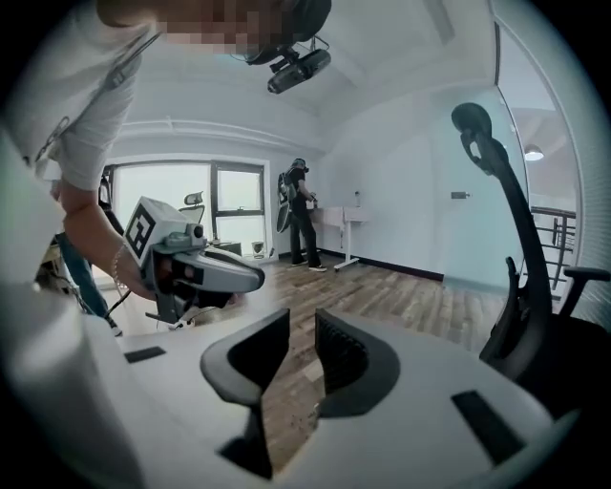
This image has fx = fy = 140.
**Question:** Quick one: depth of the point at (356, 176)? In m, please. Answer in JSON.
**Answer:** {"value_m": 2.134}

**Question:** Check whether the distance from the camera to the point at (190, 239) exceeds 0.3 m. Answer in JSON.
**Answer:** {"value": false}

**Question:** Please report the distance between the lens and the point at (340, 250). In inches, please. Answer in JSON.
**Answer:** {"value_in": 104.0}

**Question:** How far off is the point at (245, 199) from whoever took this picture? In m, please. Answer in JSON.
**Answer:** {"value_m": 2.478}

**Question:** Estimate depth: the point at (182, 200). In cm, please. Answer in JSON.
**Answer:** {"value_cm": 185.9}

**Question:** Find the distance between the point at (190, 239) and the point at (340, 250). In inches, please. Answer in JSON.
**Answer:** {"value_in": 102.7}

